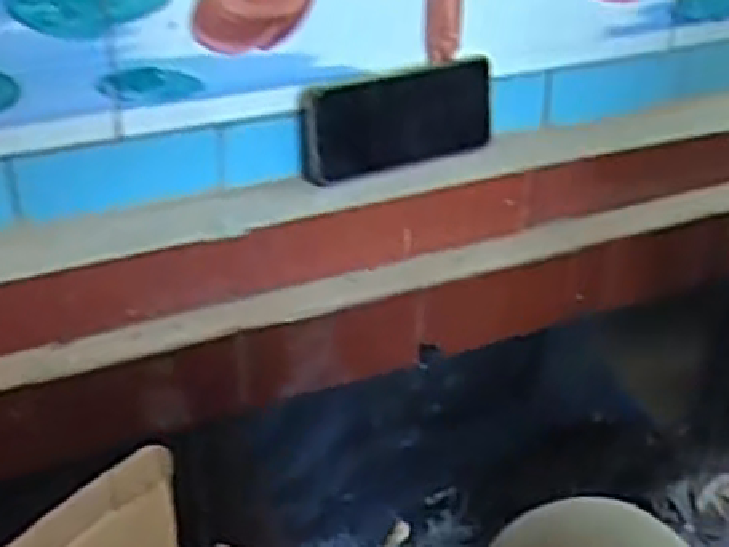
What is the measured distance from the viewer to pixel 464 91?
0.799 meters

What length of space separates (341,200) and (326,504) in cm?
45.2

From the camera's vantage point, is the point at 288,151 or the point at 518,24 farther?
the point at 518,24

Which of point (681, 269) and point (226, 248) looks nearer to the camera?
point (226, 248)

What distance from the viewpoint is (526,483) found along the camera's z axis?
103.8 cm

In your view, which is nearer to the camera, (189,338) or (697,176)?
(189,338)

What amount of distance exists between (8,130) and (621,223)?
1.641 feet

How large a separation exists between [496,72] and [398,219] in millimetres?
140

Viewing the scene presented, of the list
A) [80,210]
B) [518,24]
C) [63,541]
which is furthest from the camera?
[518,24]

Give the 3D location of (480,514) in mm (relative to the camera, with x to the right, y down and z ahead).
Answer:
(114, 236, 1013)

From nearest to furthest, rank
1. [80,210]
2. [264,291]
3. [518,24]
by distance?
1. [80,210]
2. [264,291]
3. [518,24]

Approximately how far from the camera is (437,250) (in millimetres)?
819

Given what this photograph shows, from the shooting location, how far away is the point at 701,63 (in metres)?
0.933

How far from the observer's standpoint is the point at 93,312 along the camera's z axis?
726 millimetres

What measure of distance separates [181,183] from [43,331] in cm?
13.9

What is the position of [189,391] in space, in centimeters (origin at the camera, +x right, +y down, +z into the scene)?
(-14.6, 9.8, 86.5)

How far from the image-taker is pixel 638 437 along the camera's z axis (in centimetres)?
107.8

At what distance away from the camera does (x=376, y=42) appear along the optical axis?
73.6 centimetres

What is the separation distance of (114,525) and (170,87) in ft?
0.972

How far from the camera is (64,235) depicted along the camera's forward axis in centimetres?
69.4

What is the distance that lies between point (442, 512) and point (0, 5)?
0.617 metres

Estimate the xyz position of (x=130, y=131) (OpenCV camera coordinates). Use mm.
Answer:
(-154, -93, 680)

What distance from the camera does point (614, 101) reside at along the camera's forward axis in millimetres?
919
